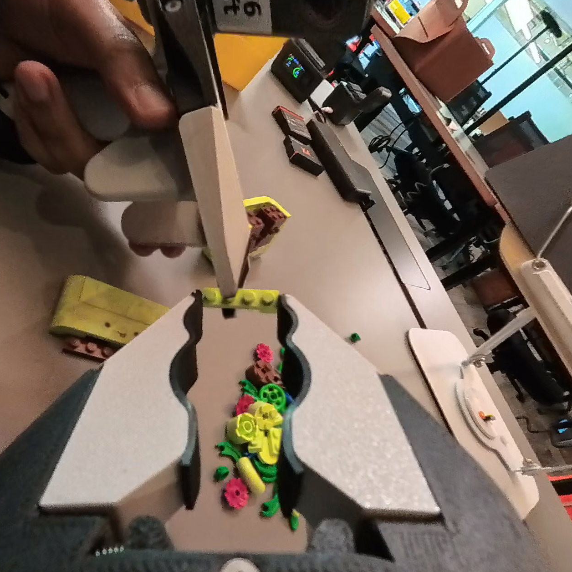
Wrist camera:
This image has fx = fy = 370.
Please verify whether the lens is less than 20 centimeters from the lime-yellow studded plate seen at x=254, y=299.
yes

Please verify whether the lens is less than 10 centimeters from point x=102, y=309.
no

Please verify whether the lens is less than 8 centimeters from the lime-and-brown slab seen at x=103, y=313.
no

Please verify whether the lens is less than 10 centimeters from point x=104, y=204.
no

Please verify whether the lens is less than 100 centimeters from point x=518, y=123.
no

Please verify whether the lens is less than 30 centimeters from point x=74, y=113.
yes

